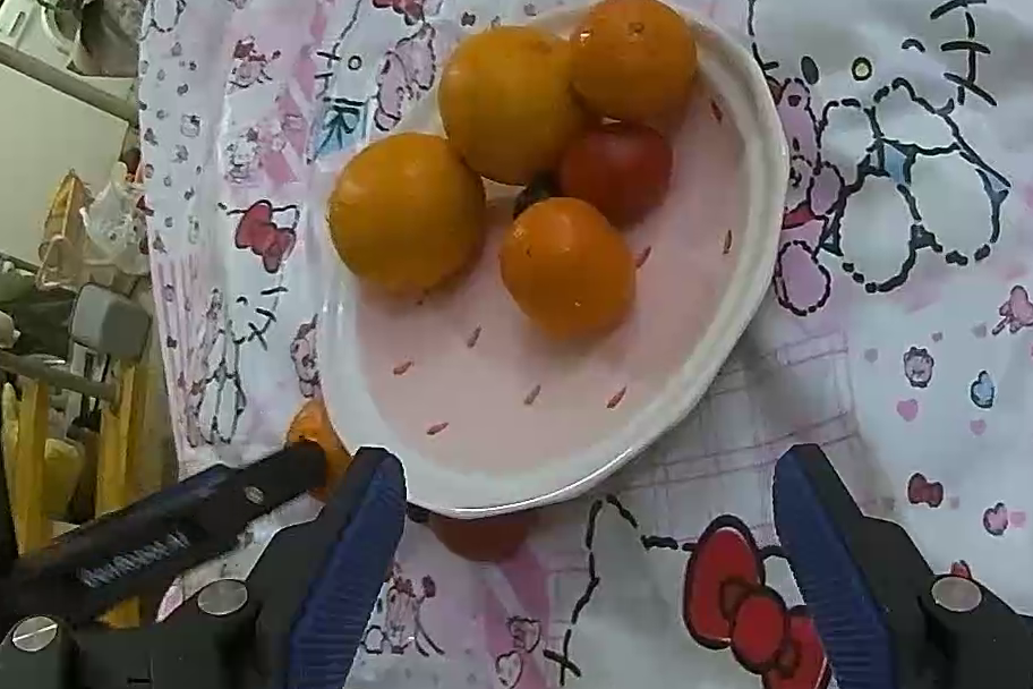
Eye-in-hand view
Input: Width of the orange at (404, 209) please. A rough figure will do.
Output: 0.06 metres.
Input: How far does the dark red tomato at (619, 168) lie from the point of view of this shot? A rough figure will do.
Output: 0.23 metres.
